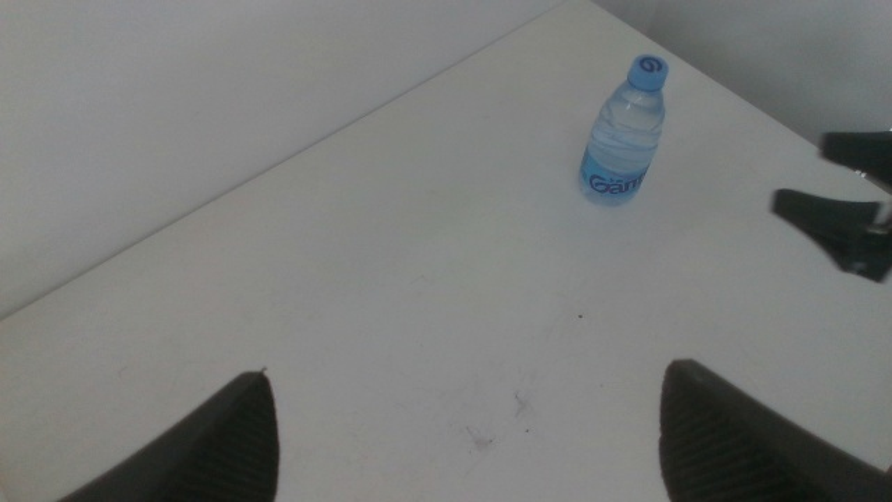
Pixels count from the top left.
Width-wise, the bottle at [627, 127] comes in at 5.9 cm.
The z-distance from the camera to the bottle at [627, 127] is 56.3 cm.
